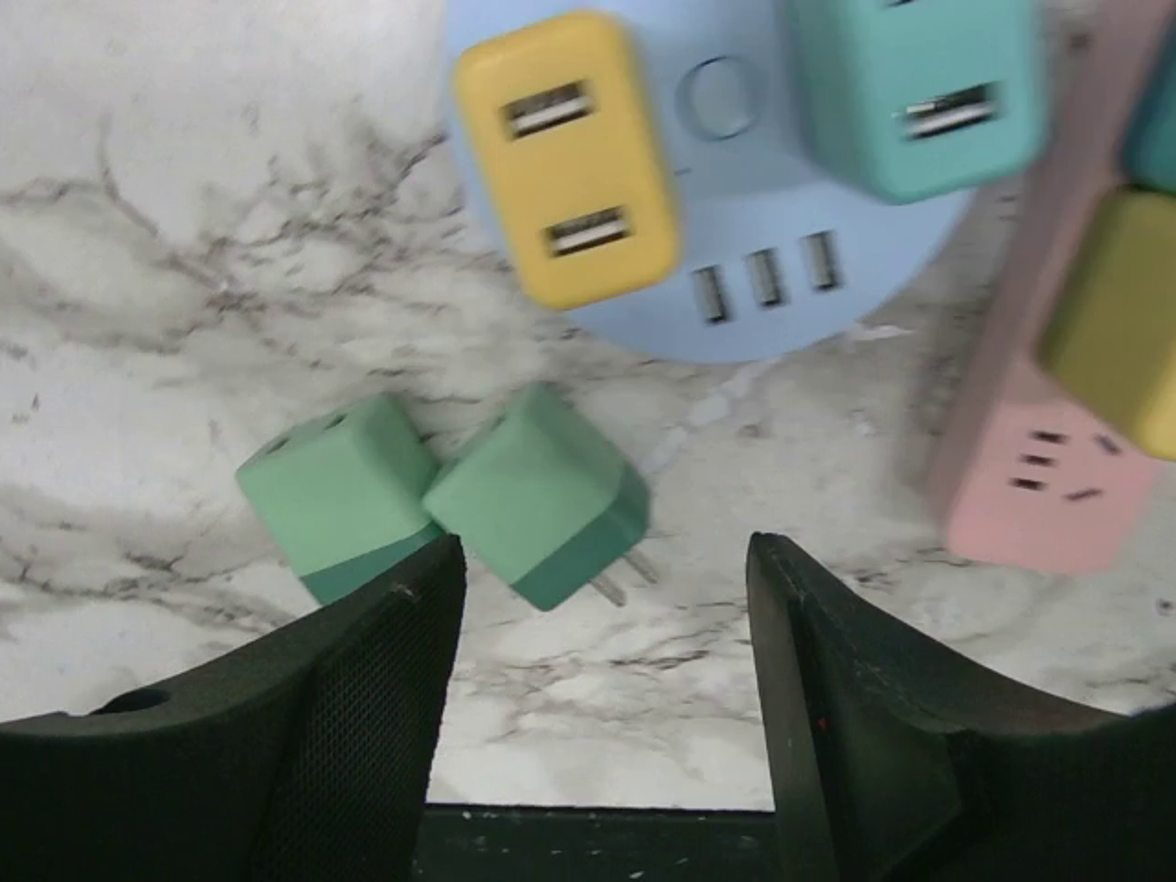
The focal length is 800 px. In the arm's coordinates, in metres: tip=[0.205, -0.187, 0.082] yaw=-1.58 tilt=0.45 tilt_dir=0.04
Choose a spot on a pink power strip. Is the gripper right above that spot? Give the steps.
Pink power strip: at (1040, 478)
Spot straight below the gripper: (620, 409)
Gap right in the image ≈ 0.101 m
Gap up in the image ≈ -0.005 m
Image right, in the arm's axes = (cos(yaw), sin(yaw)) = (cos(-1.58), sin(-1.58)) = (-0.009, -1.000)
Image up, in the arm's axes = (-sin(yaw), cos(yaw)) = (1.000, -0.009)
Move = gap right × image right + gap up × image up = 0.101 × (-0.009, -1.000) + (-0.005) × (1.000, -0.009) = (-0.006, -0.101) m
New position = tip + move = (0.205, -0.187) + (-0.006, -0.101) = (0.199, -0.288) m
Distance to move = √((-0.006)² + (-0.101)²) = 0.101 m
Lined up (within 0.02 m)? 0.101 ≥ 0.02, so no
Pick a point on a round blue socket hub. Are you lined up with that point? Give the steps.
Round blue socket hub: at (802, 252)
Spot straight below the gripper: (620, 409)
Gap right in the image ≈ 0.040 m
Gap up in the image ≈ 0.047 m
Image right, in the arm's axes = (cos(yaw), sin(yaw)) = (cos(-1.58), sin(-1.58)) = (-0.009, -1.000)
Image up, in the arm's axes = (-sin(yaw), cos(yaw)) = (1.000, -0.009)
Move = gap right × image right + gap up × image up = 0.040 × (-0.009, -1.000) + 0.047 × (1.000, -0.009) = (0.047, -0.040) m
New position = tip + move = (0.205, -0.187) + (0.047, -0.040) = (0.252, -0.227) m
Distance to move = √(0.047² + (-0.040)²) = 0.062 m
Lined up (within 0.02 m)? 0.062 ≥ 0.02, so no
